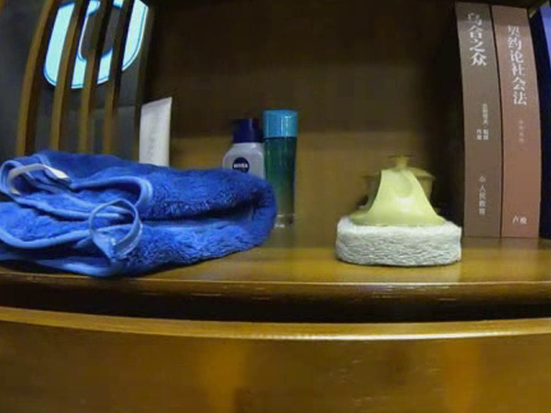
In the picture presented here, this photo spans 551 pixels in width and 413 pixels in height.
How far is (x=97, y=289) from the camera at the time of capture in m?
0.188

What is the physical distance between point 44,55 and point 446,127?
0.436 meters

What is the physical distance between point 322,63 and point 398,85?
102 millimetres

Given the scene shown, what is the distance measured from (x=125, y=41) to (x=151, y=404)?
48.7cm

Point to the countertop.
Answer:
(538,269)

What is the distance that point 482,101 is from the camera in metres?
0.336

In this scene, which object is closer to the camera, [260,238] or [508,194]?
[260,238]

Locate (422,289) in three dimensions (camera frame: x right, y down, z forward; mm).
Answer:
(62, 40, 167)

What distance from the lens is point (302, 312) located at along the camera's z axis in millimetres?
174

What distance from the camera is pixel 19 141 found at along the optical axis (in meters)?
0.312

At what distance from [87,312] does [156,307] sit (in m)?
0.042

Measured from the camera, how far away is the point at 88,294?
0.192 metres

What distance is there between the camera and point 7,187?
257 millimetres

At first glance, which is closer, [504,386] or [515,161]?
[504,386]

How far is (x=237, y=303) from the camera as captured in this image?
0.179 m

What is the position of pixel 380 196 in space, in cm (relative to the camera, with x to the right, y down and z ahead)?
(6.0, -0.8, 23.7)

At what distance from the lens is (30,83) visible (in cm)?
31.1

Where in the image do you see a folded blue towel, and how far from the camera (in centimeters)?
[116,212], 21.4 centimeters

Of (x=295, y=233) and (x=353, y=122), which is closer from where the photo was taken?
(x=295, y=233)
